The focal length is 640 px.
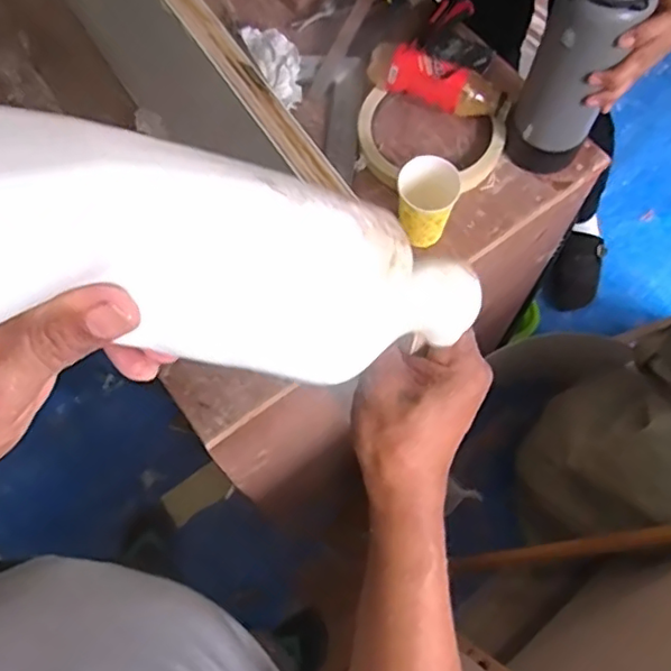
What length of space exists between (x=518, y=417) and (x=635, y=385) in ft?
1.34

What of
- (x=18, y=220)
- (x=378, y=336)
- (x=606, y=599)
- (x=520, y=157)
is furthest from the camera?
(x=606, y=599)

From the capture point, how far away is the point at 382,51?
79.4 cm

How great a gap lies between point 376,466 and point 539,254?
2.327 ft

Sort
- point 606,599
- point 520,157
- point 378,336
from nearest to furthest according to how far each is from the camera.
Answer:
point 378,336, point 520,157, point 606,599

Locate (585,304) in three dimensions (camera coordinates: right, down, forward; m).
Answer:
(0.603, -0.074, 1.556)

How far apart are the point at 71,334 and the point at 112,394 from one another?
1.40 metres

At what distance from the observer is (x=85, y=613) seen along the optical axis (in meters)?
0.34

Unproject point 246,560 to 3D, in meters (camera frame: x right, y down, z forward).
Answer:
(-0.190, 0.480, 1.376)

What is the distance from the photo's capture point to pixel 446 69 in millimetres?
780

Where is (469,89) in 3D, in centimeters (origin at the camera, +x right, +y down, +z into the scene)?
(16.3, -30.0, 78.4)

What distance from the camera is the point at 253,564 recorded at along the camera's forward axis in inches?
54.05

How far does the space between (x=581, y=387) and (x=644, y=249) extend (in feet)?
2.15

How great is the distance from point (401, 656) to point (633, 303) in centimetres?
139.7

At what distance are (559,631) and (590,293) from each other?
78.7cm

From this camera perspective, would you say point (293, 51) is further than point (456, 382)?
Yes

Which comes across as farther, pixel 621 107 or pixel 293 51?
pixel 621 107

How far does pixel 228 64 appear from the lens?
41.2cm

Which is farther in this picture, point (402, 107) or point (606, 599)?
point (606, 599)

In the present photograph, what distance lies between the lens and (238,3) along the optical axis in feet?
3.00

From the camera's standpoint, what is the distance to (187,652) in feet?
1.12

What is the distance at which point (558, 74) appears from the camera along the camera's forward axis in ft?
2.19

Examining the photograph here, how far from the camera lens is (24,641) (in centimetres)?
30.1
